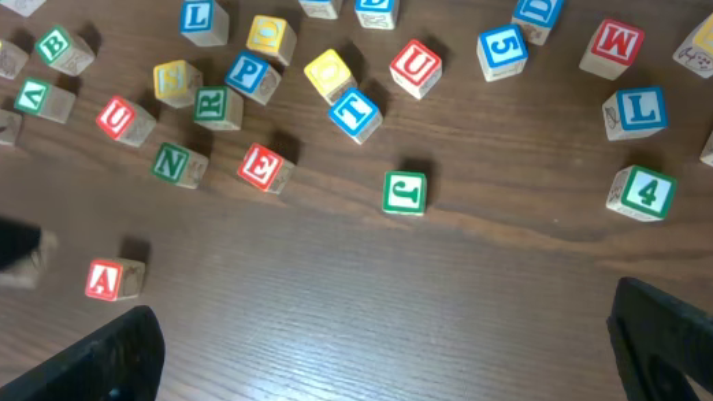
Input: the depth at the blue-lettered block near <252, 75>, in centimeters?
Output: 36.8 centimeters
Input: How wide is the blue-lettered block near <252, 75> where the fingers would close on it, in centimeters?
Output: 4.0 centimeters
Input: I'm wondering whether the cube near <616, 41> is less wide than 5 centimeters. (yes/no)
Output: Yes
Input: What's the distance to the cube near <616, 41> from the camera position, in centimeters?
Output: 32.2 centimeters
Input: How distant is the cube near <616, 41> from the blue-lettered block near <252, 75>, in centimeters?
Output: 28.2 centimeters
